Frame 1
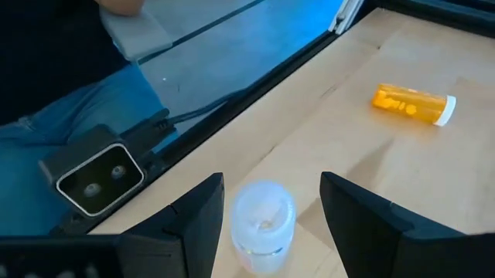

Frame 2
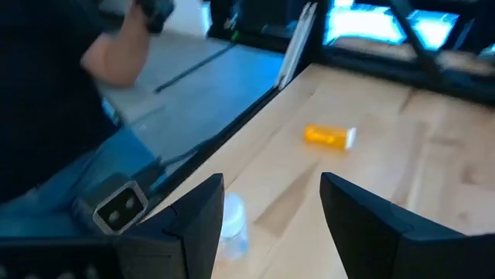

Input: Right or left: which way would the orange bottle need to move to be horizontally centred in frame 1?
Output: left
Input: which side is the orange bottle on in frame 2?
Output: right
